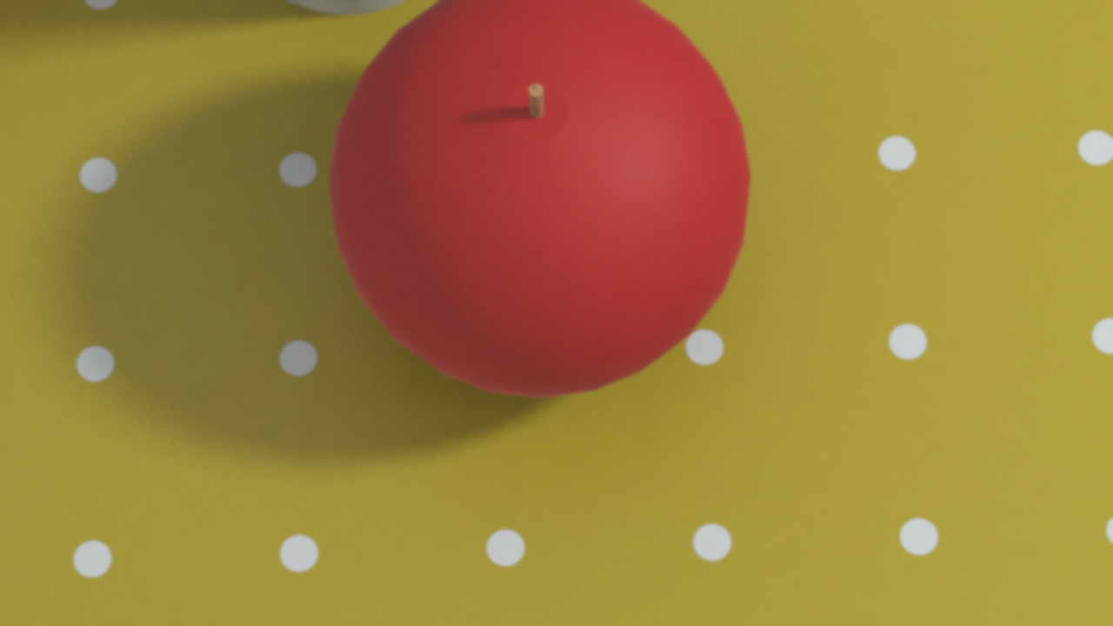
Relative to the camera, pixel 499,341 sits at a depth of 29 inches.
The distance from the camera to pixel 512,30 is 29 inches.
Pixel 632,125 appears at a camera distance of 28 inches.
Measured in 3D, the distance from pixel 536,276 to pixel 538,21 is 2 inches.
